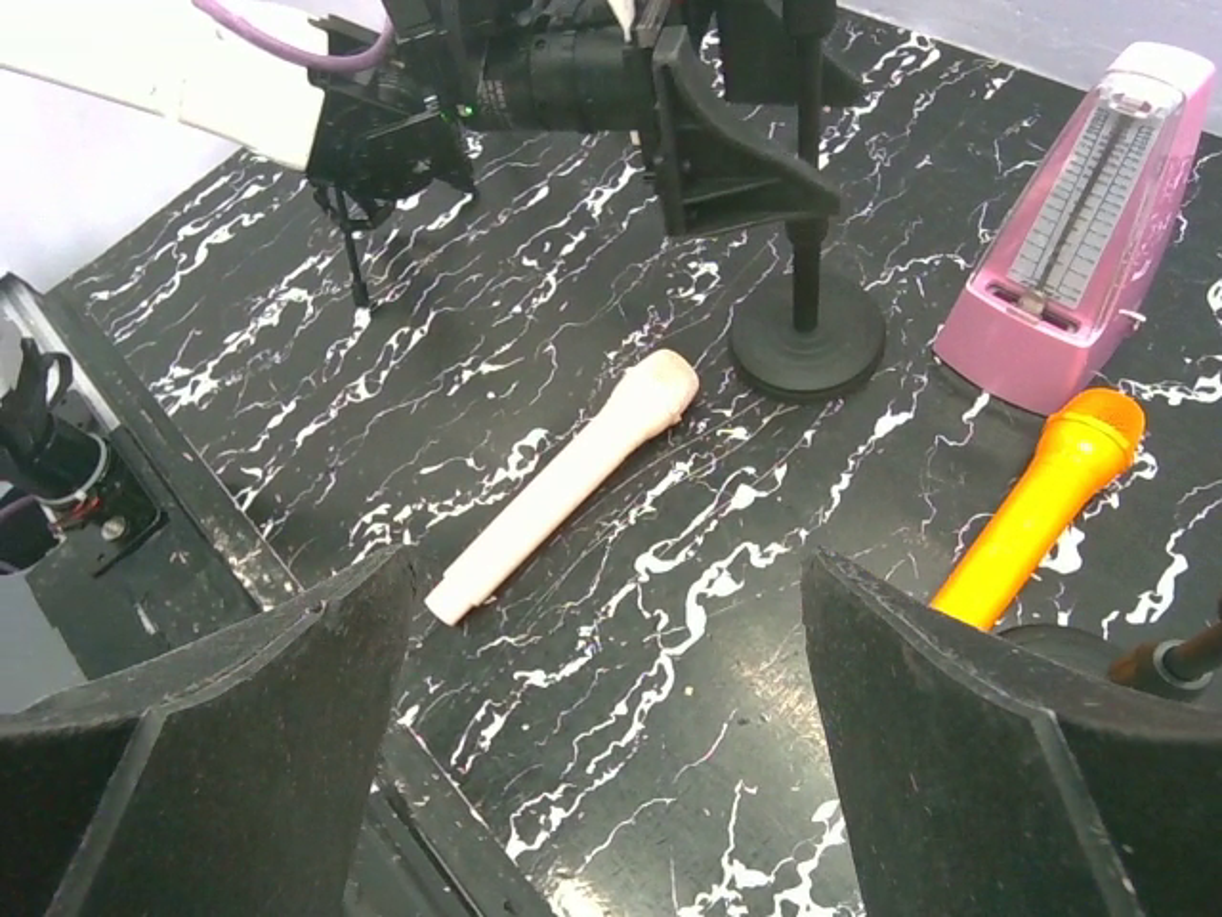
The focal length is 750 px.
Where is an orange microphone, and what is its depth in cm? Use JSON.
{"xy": [1089, 440], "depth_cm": 41.8}
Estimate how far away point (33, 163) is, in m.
0.725
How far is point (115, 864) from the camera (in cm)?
6.2
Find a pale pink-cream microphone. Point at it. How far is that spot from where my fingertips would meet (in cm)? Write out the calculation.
Where the fingertips would meet: at (604, 566), depth ≈ 14.9 cm
Pale pink-cream microphone: at (646, 402), depth ≈ 49.7 cm
Forward = object depth - fingertip depth = 49.7 - 14.9 = 34.8 cm
Right of the fingertips ≈ 2.4 cm
Down from the fingertips ≈ -6.2 cm
Straight-line distance = sqrt(forward^2 + right^2 + down^2) = sqrt(34.8^2 + 2.4^2 + (-6.2)^2) = 35.4 cm
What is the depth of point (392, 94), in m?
0.367
